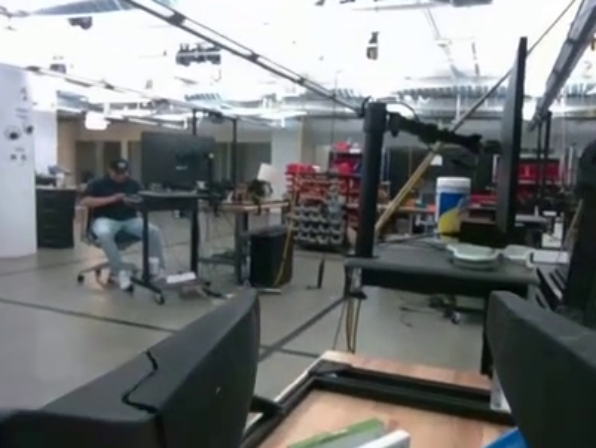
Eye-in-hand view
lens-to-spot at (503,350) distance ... 0.09 m
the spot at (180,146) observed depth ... 4.01 m
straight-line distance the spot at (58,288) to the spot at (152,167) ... 1.50 m
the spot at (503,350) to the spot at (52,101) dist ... 6.06 m
